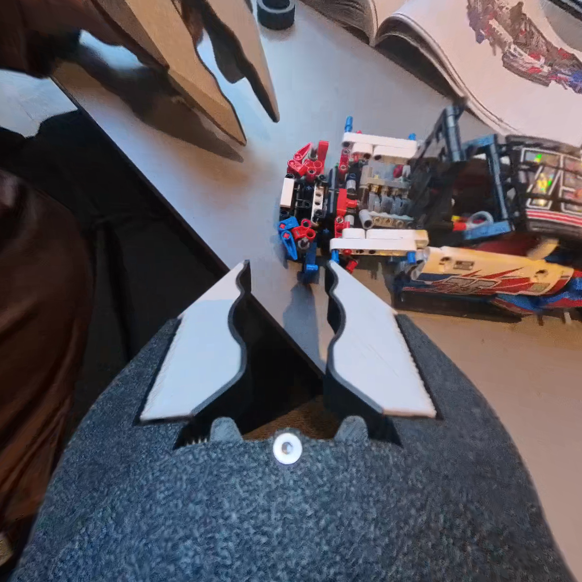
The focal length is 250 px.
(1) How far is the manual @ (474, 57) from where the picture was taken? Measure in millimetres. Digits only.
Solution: 267
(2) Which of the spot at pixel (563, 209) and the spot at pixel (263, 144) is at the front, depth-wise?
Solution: spot at pixel (563, 209)
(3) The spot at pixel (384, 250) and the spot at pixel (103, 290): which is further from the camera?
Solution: spot at pixel (103, 290)
